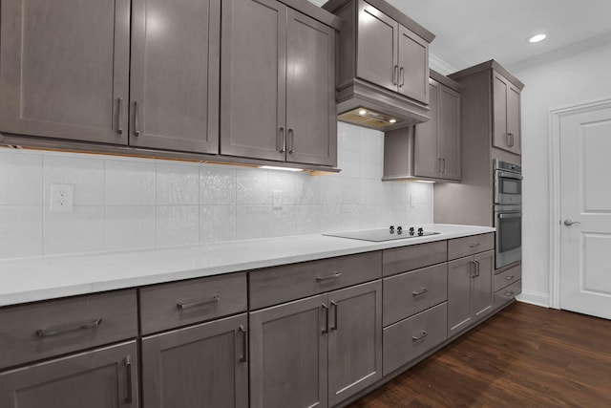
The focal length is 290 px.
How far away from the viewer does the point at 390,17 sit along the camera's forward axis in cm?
210

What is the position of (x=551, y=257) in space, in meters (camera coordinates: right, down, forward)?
(2.79, 0.61, 3.31)

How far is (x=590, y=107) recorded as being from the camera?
303 centimetres

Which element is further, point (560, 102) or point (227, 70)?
point (560, 102)

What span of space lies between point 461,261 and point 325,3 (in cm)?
232

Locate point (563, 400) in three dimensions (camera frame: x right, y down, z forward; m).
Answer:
(1.53, 1.16, 1.73)

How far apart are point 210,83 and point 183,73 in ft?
0.42

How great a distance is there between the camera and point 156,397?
1.03 meters

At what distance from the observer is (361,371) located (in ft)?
5.50

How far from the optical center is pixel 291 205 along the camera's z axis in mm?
2139

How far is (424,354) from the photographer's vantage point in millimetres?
2148

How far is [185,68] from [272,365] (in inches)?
56.7

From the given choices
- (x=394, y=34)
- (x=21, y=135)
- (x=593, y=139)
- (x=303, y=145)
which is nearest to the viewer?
(x=21, y=135)

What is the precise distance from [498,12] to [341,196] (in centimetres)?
213

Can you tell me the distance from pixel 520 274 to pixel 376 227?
2.11 m

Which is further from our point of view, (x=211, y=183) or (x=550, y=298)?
(x=550, y=298)

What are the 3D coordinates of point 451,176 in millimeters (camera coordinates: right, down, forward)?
(1512, -288, 3029)

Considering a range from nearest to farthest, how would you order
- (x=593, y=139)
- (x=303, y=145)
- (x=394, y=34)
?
(x=303, y=145) < (x=394, y=34) < (x=593, y=139)

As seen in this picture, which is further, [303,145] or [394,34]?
[394,34]

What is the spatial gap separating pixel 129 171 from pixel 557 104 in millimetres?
4219

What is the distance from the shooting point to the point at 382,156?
2811 millimetres

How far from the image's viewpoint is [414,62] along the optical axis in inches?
90.2

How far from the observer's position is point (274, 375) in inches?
52.0
